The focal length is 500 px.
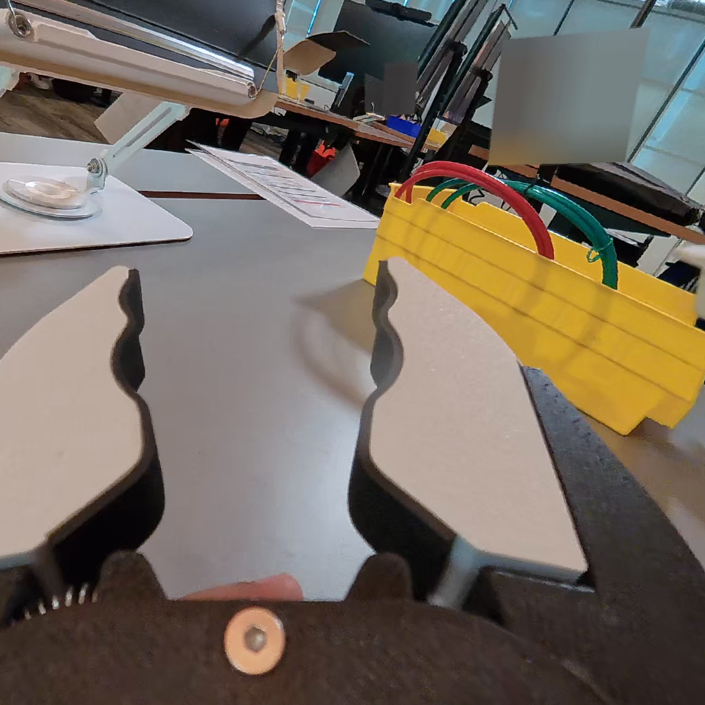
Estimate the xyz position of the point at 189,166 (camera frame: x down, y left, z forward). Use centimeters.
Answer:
(-26.9, 23.8, 66.2)

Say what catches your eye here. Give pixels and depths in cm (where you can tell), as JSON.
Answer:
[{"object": "white tilting stand", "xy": [29, 201], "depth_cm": 34.3}, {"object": "paper sheet", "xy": [280, 186]}]

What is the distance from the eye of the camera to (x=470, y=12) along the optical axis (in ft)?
3.859

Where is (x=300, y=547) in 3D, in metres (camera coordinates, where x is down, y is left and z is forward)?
(0.079, 0.025, 0.215)

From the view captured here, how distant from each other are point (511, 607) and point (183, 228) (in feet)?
1.450

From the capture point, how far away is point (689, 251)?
531 mm

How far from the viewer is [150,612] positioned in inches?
2.06

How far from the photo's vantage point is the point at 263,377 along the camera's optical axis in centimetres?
30.4

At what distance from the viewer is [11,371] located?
0.080 m

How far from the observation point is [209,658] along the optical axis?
0.051 m

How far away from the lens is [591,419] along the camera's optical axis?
47.4cm

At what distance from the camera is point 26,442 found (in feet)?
0.229
